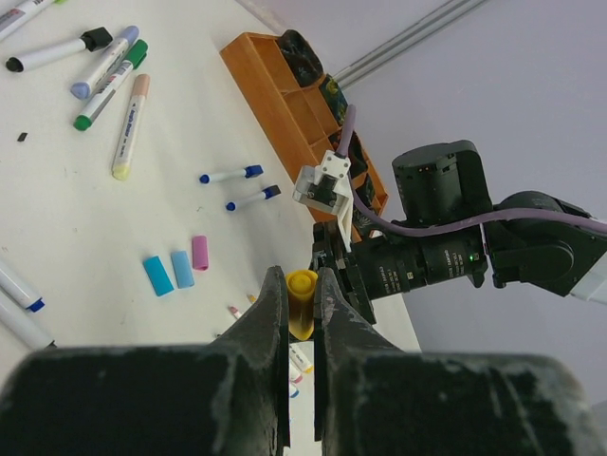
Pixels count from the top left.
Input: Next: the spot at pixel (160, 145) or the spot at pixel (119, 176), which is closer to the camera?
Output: The spot at pixel (119, 176)
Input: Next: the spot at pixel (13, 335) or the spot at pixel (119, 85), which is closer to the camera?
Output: The spot at pixel (13, 335)
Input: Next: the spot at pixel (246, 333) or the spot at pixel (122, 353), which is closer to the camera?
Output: The spot at pixel (122, 353)
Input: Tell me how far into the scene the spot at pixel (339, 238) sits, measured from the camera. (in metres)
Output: 0.330 metres
